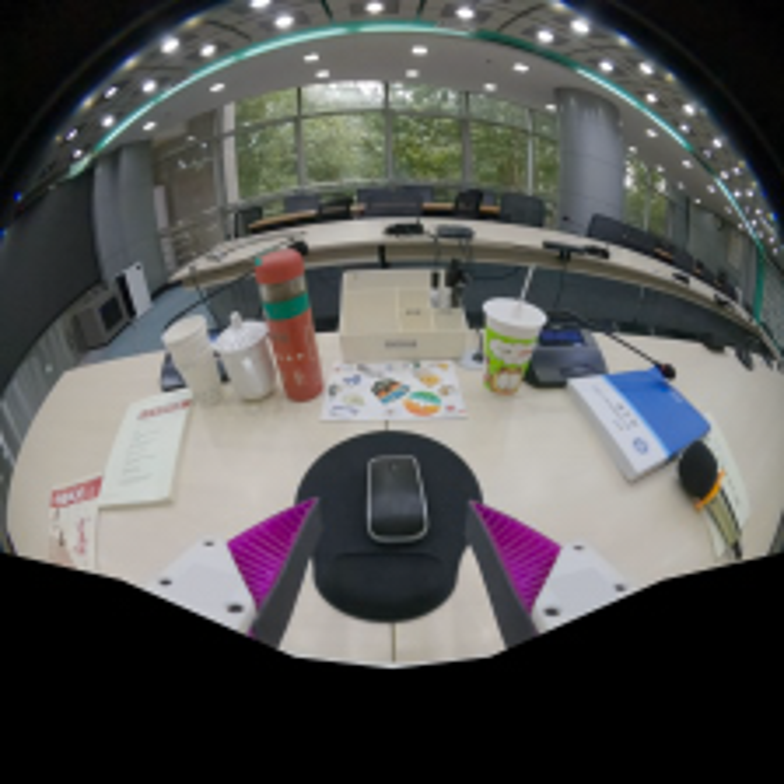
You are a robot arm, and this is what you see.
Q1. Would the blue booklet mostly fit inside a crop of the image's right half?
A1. Yes

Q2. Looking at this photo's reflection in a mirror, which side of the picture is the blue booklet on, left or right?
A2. Left

